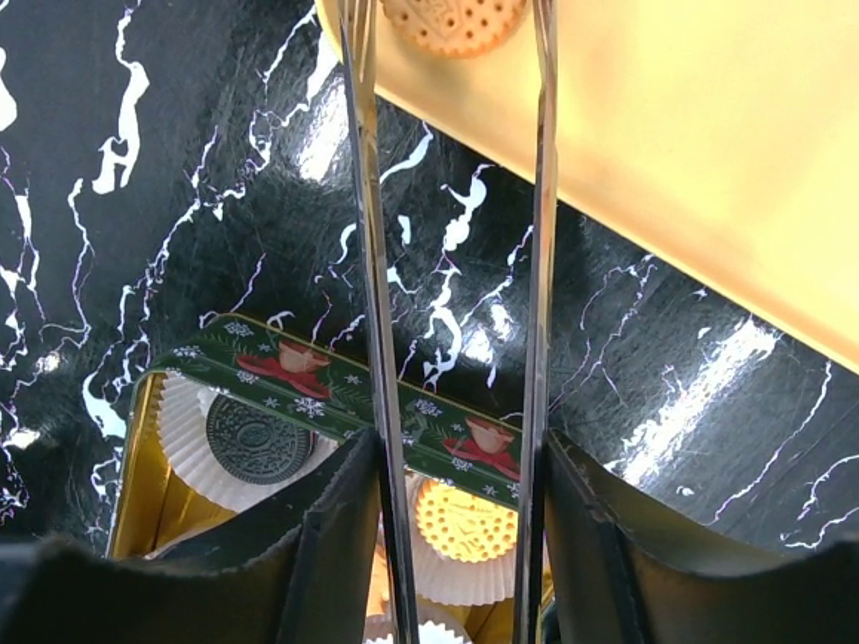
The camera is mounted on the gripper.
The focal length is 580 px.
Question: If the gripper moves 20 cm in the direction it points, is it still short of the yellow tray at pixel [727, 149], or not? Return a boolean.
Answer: False

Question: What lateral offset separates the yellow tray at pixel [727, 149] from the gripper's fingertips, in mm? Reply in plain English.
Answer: The arm's lateral step to align the jaws with the yellow tray at pixel [727, 149] is 92 mm right.

